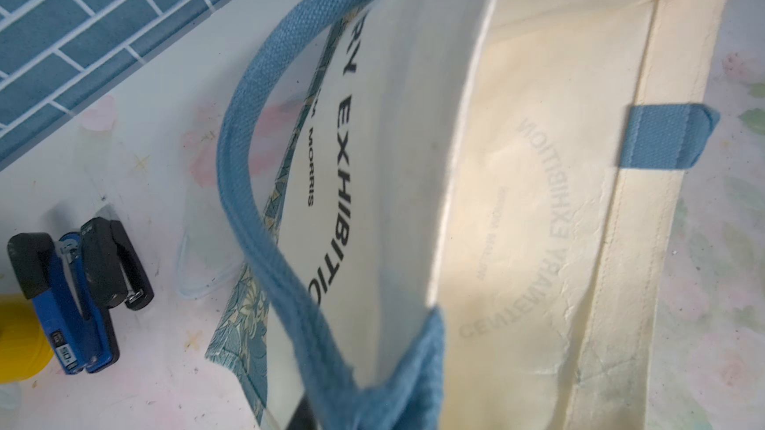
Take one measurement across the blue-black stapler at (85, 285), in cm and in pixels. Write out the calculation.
True span: about 14.6 cm
Opposite edges: (62, 237), (119, 354)
Apparent span = sqrt((119 - 62)^2 + (354 - 237)^2) = 130 px
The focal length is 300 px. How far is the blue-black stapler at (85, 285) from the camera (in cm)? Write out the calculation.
Depth = focal length * true span / apparent span = 300 * 14.6 / 130 = 33.7 cm
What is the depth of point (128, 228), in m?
0.366
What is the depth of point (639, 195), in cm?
20.8
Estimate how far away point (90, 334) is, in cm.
31.9
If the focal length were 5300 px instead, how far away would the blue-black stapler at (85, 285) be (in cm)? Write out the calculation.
Depth = focal length * true span / apparent span = 5300 * 14.6 / 130 = 595.2 cm
